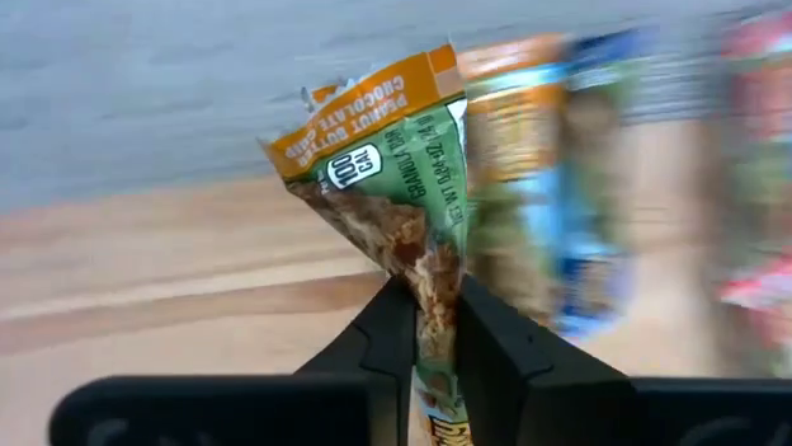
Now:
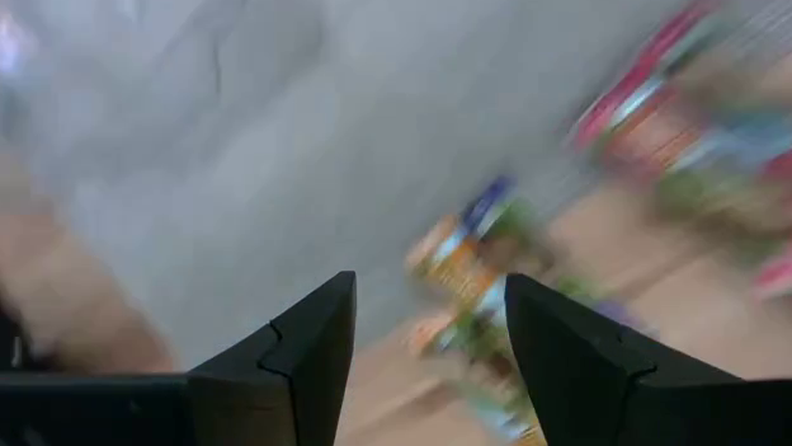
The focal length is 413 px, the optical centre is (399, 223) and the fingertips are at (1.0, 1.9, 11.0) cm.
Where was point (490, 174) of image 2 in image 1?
[624, 22]
